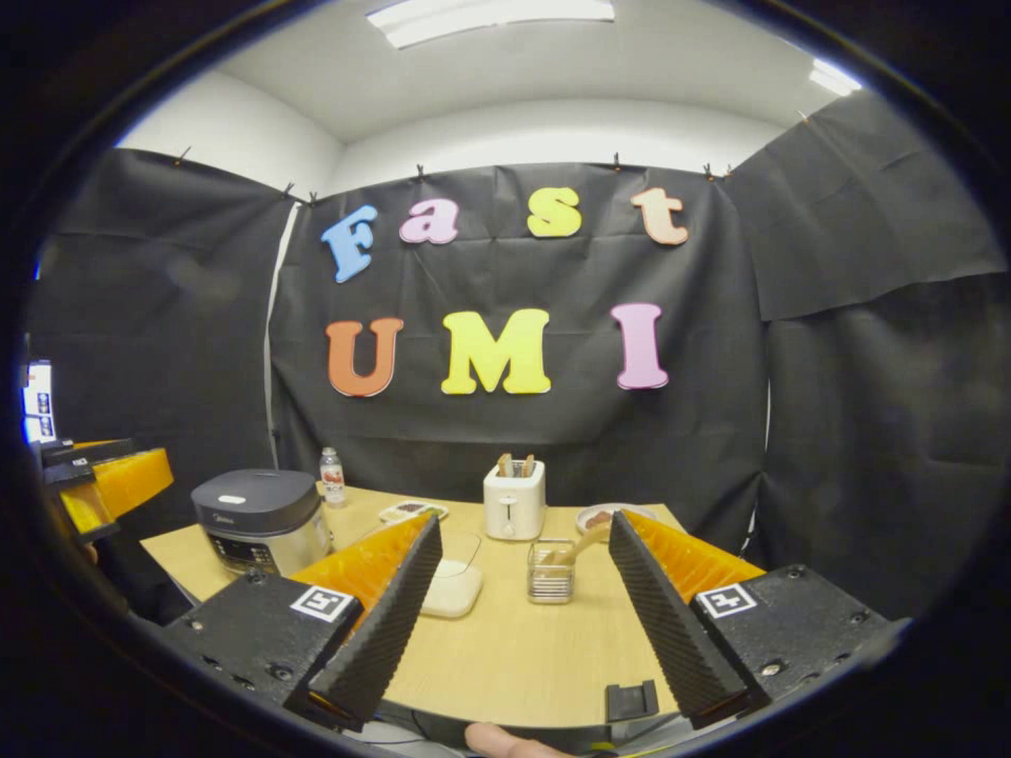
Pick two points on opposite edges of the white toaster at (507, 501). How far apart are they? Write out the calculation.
Actual size ≈ 13.3 cm
Edge pixels: (484, 502), (544, 500)
Size in the image = √((544 − 484)² + (502 − 500)²) = 60 px
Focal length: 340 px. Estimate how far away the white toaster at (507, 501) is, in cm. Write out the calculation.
Depth = focal length × actual size / size in the image = 340 × 13.3 / 60 = 75.4 cm
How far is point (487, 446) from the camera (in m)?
1.046
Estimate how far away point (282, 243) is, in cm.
112.6
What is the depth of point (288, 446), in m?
1.125
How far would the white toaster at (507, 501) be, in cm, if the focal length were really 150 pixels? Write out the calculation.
Depth = focal length × actual size / size in the image = 150 × 13.3 / 60 = 33.2 cm
